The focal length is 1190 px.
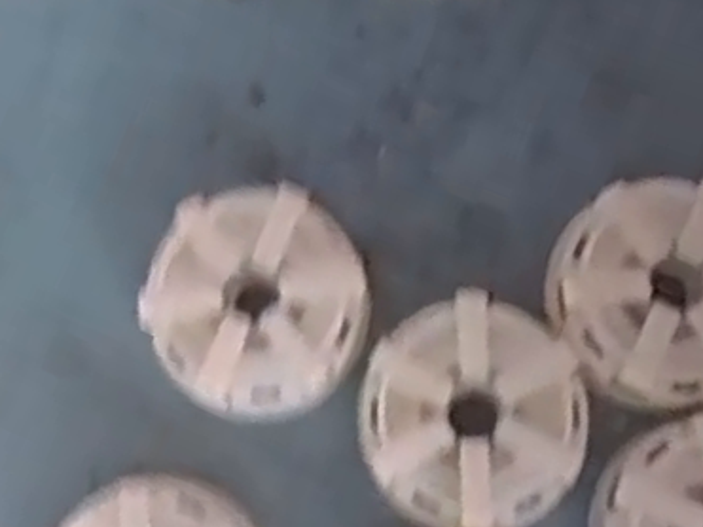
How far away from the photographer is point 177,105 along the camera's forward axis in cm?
39.3

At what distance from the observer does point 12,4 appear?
0.397 metres

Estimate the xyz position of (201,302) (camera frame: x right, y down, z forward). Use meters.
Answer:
(-0.044, 0.011, 0.348)

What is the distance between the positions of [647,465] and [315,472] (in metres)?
0.099

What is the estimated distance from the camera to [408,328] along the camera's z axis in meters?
0.352

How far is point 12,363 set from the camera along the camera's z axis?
1.242 ft

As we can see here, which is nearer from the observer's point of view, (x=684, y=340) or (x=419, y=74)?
(x=684, y=340)

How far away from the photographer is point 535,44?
1.274 ft

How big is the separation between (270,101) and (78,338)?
9.8cm

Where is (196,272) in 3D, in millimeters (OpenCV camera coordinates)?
(-46, 2, 350)

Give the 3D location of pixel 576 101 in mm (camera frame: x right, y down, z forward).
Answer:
(74, -53, 389)

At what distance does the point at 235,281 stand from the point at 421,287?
6.1cm

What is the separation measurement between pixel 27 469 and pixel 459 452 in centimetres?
13.4

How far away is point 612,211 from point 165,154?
0.145 metres

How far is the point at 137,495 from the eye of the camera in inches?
13.60

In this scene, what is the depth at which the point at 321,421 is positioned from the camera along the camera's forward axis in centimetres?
37.3

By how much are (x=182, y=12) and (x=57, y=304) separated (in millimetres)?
105

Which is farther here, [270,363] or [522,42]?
[522,42]

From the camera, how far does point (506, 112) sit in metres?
0.385

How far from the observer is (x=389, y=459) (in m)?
0.341
